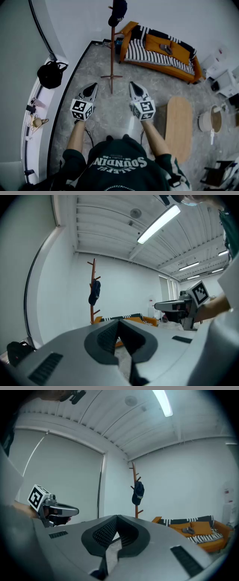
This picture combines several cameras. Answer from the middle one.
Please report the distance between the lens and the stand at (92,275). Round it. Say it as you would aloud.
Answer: sixty-seven centimetres
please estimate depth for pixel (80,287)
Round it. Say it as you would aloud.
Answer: one hundred forty-six centimetres
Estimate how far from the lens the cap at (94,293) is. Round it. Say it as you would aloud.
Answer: fifty-nine centimetres
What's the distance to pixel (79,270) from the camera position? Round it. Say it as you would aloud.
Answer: one hundred fifty-one centimetres
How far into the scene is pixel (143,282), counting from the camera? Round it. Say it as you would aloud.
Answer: two hundred forty-one centimetres
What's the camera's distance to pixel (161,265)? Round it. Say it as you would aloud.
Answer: two hundred sixty-seven centimetres
